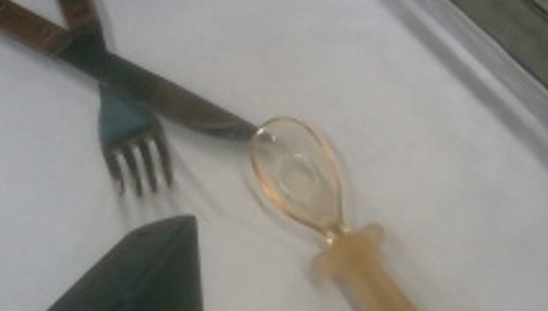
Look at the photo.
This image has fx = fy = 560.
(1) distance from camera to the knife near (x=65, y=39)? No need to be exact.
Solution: It's about 256 millimeters away.
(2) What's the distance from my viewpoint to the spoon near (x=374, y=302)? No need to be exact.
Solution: It's roughly 178 millimeters from the lens.
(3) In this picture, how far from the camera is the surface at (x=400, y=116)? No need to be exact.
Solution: 219 millimeters or so.
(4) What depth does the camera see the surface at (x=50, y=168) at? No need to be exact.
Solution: The camera is 229 millimeters from the surface at (x=50, y=168).
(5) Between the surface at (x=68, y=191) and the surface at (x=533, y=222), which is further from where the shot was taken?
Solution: The surface at (x=68, y=191), by depth.
